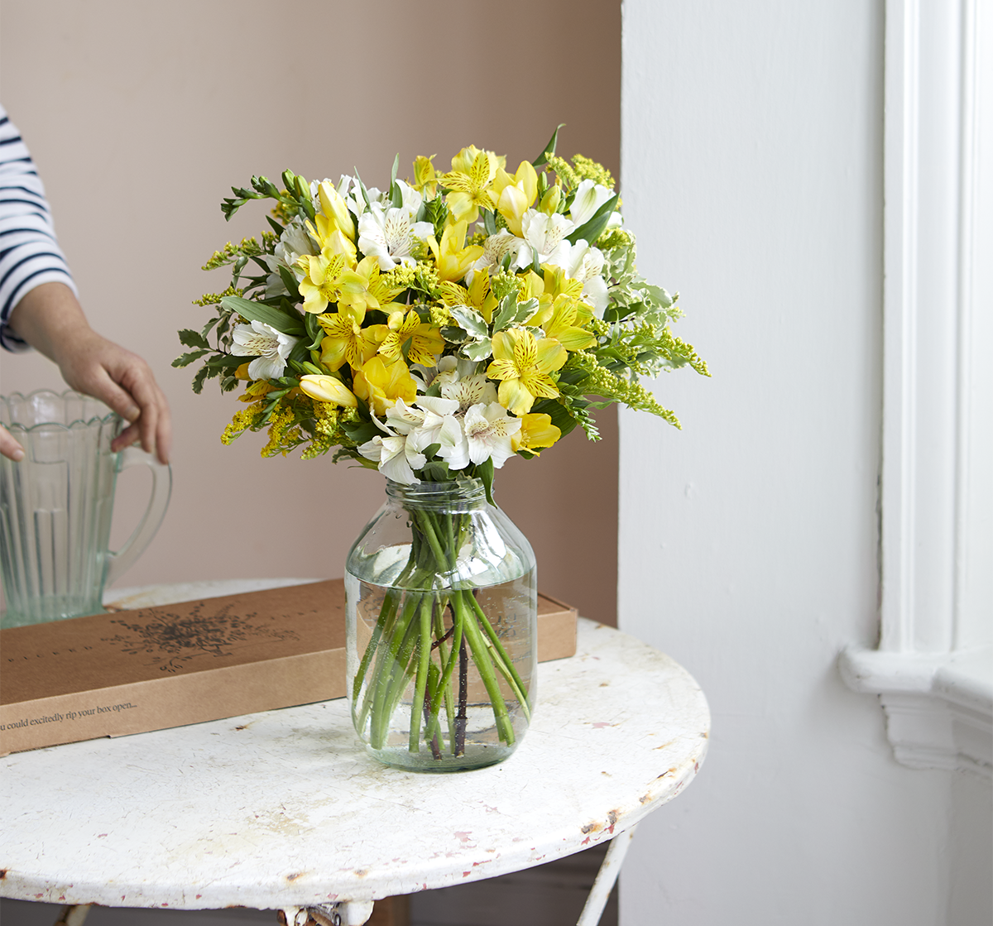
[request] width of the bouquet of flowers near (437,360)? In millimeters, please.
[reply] About 397 millimeters.
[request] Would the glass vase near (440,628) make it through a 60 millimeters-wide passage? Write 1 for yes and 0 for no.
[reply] 0
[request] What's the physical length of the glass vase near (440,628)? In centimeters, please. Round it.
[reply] About 21 centimeters.
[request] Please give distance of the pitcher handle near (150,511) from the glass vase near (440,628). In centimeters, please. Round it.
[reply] About 47 centimeters.
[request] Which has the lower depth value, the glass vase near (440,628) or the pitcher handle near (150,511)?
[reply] The glass vase.
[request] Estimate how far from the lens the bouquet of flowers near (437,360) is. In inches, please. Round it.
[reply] About 38 inches.
